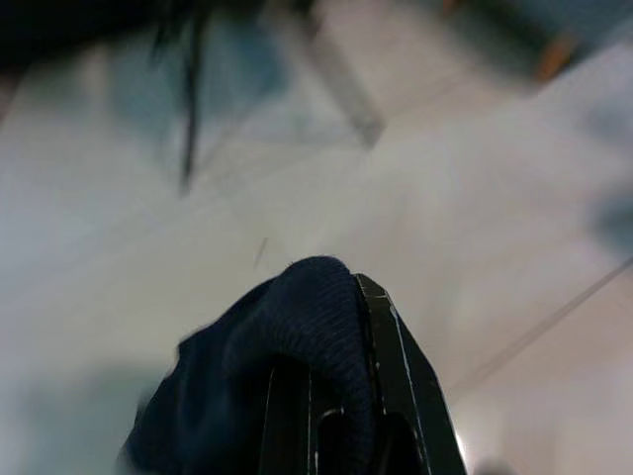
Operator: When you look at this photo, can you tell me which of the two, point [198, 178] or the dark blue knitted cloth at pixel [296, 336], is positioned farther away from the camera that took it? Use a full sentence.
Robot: Measured from the camera, the farther of point [198, 178] and the dark blue knitted cloth at pixel [296, 336] is point [198, 178].
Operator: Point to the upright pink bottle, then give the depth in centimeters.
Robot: I don't see the upright pink bottle anywhere in the frame.
